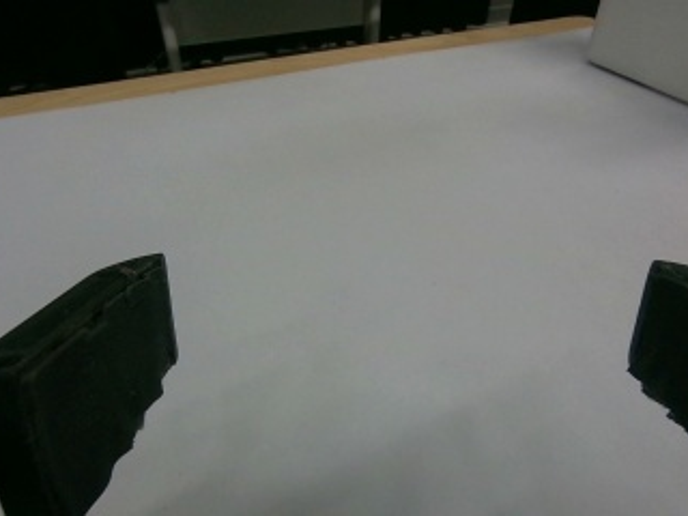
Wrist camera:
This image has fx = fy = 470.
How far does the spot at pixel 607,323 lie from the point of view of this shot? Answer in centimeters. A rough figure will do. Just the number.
20
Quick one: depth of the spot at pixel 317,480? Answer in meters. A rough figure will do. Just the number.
0.15
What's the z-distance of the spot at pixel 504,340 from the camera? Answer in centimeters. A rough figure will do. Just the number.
20
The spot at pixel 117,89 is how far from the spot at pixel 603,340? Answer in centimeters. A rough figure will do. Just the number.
44
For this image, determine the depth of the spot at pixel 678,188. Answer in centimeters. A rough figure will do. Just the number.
29
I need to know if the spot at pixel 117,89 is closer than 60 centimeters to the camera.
yep
